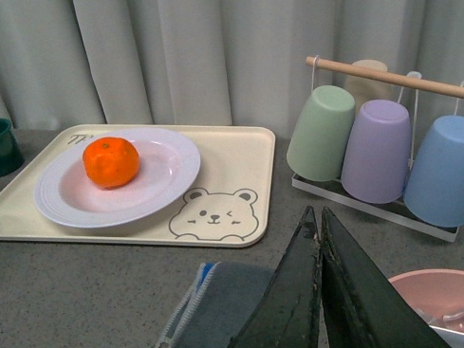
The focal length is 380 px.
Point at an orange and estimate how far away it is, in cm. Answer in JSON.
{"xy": [110, 159], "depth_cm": 52.6}
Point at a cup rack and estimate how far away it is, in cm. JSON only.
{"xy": [393, 211], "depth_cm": 49.4}
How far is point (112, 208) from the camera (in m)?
0.517
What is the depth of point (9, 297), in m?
0.404
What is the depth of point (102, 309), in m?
0.390
